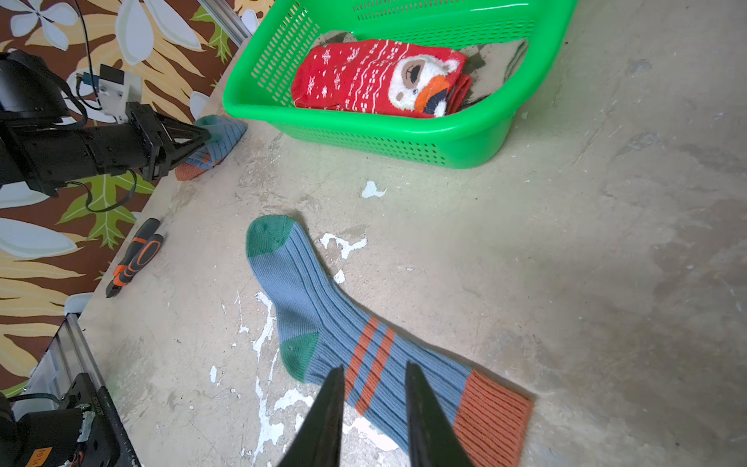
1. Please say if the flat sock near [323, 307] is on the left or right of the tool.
The flat sock near [323, 307]? left.
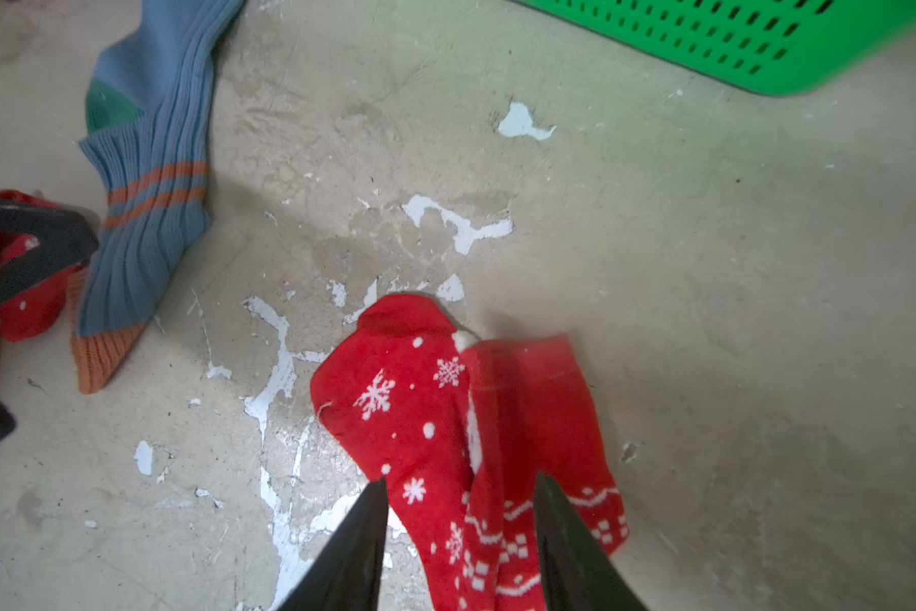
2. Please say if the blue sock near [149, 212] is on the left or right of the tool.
The blue sock near [149, 212]? left.
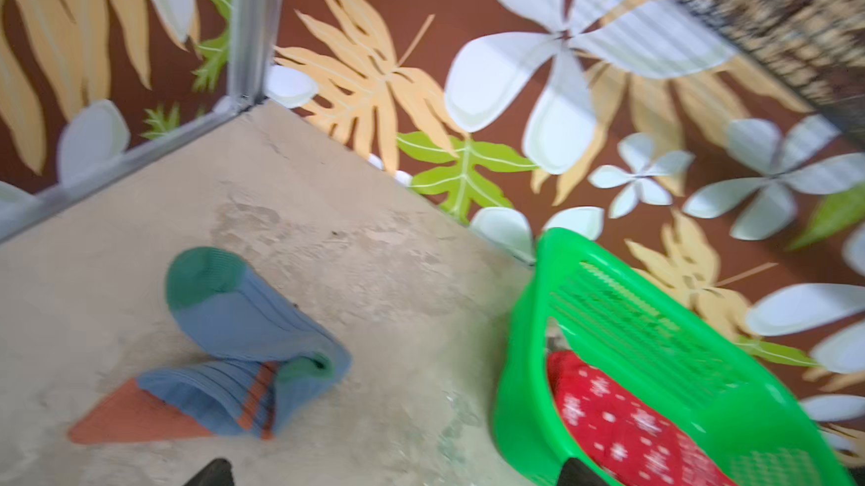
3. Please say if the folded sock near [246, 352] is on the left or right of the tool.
The folded sock near [246, 352]? left.
